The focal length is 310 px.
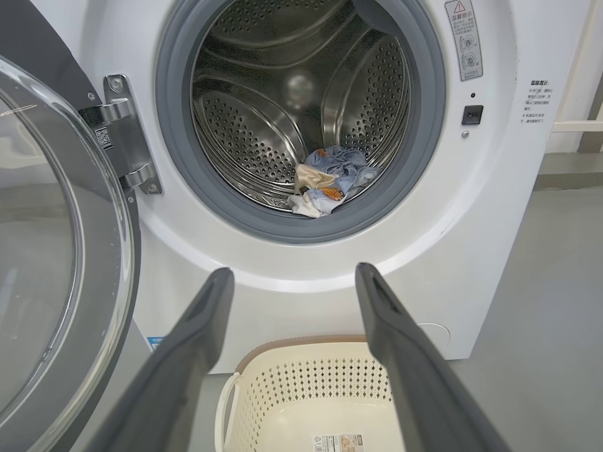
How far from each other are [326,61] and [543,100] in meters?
0.399

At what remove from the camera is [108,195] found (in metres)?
0.218

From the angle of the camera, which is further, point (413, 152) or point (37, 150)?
point (413, 152)

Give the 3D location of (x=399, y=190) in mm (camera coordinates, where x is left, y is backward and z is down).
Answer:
(-126, -393, -46)

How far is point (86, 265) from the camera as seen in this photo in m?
0.266

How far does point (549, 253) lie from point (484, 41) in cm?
77.4

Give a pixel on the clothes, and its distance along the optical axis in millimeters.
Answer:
[333,179], 491 millimeters

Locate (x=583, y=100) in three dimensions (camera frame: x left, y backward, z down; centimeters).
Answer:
(-111.1, -114.5, -49.3)

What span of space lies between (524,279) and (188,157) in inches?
32.31

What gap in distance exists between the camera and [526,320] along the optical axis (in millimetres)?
650

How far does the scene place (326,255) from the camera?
0.451m

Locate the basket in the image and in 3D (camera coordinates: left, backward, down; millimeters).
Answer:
[309,390], at (-14, -536, 285)

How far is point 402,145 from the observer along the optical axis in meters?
0.387

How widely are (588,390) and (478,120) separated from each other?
1.757ft

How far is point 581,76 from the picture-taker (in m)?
1.093

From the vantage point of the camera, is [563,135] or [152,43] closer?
[152,43]

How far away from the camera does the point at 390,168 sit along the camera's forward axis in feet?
1.340

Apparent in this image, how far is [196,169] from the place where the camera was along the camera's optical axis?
372 mm
